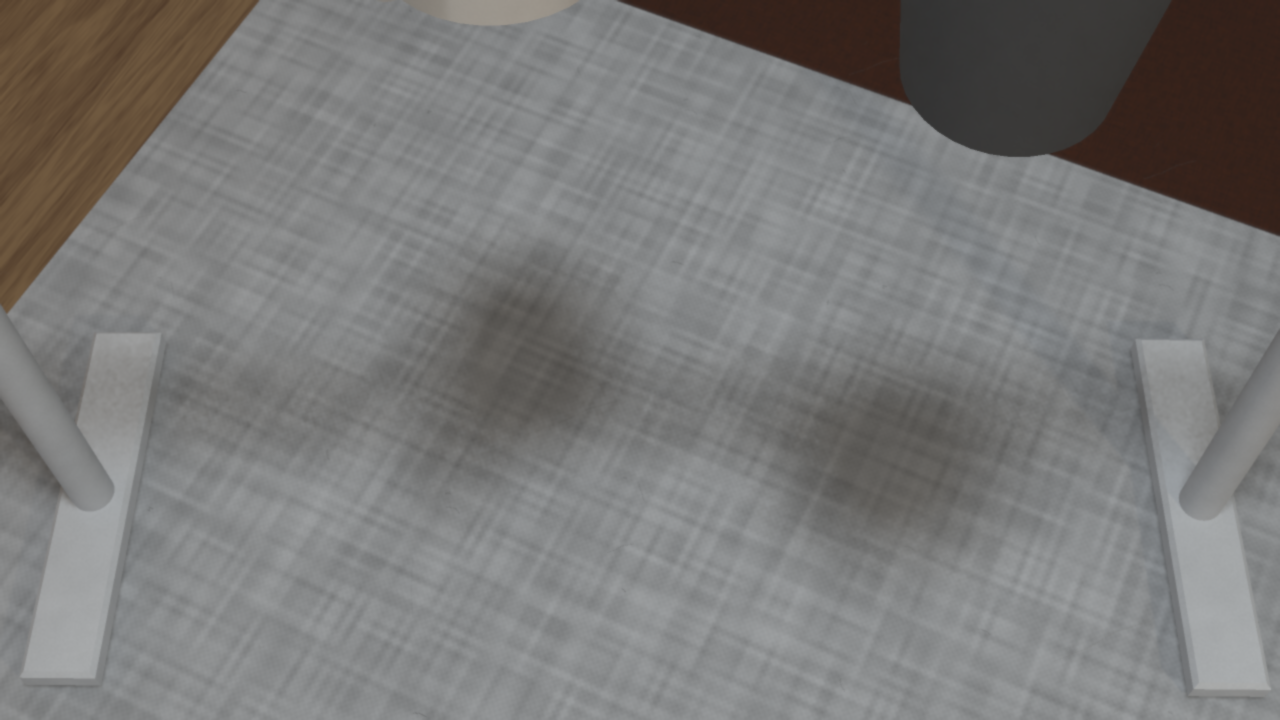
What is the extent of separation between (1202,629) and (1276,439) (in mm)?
105

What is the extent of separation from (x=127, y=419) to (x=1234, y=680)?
465mm

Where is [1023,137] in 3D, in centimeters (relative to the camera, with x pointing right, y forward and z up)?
(9.4, 40.5, 5.5)

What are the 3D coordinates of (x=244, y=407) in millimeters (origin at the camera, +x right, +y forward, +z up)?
(-173, 719, -21)

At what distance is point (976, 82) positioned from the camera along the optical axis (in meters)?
0.390

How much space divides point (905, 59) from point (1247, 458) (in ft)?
0.957

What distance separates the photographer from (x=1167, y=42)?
6.016 feet

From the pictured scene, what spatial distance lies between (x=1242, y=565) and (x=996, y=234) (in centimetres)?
18.9

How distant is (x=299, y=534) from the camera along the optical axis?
2.255 feet

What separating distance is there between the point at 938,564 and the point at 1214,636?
110 mm

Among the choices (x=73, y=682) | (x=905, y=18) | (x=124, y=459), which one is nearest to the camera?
(x=905, y=18)

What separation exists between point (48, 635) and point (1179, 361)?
48.4cm

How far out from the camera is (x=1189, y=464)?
0.687 m

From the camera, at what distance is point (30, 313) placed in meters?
0.745

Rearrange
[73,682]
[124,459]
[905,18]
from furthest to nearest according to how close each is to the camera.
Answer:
[124,459] > [73,682] > [905,18]

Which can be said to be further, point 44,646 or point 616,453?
point 616,453

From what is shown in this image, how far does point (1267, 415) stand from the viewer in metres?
0.598

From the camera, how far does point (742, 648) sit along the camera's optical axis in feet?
2.164

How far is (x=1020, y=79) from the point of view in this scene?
15.09 inches

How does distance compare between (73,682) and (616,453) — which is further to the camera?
(616,453)

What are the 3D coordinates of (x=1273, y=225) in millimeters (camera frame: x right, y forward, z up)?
(656, 1704, 139)

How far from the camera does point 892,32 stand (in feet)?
6.054
